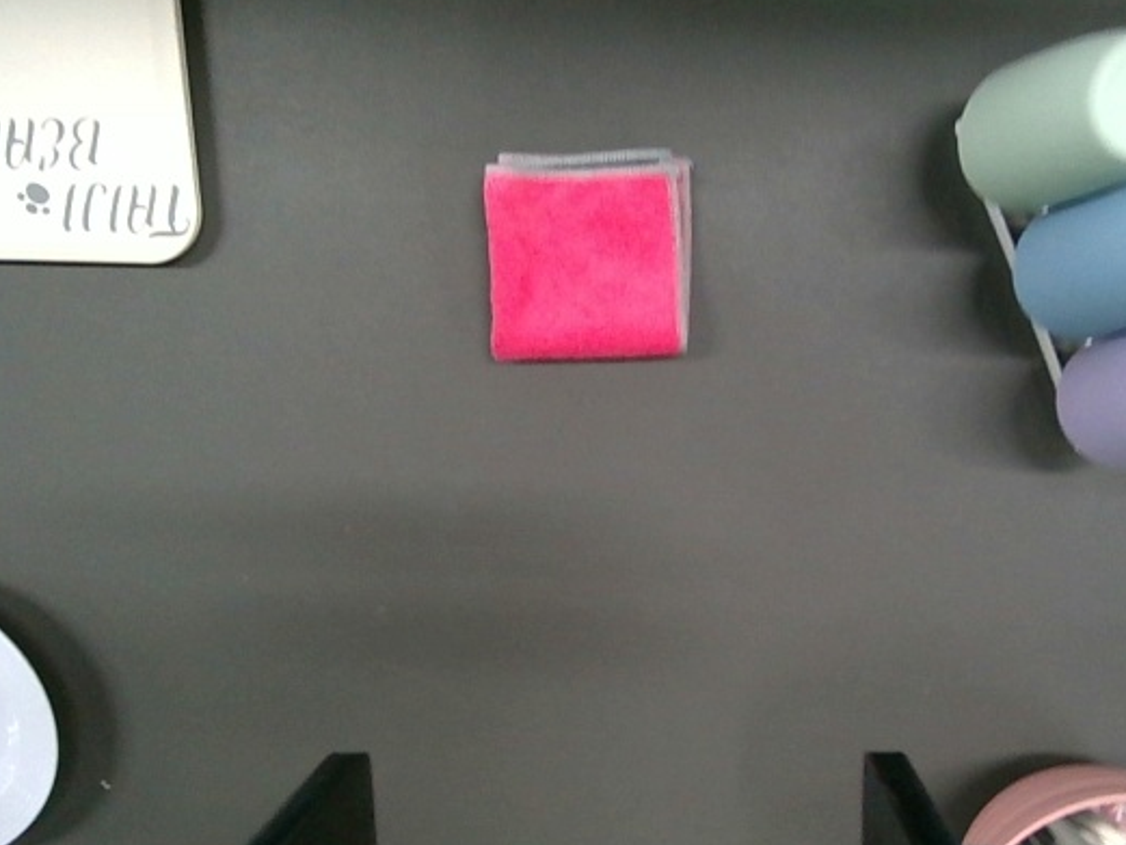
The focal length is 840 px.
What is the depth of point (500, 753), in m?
0.594
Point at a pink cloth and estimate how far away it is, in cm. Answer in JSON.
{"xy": [586, 230], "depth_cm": 49.5}
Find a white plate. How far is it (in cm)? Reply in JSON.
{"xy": [9, 744], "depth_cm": 58.7}
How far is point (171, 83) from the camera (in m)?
0.496
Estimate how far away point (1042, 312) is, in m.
0.454
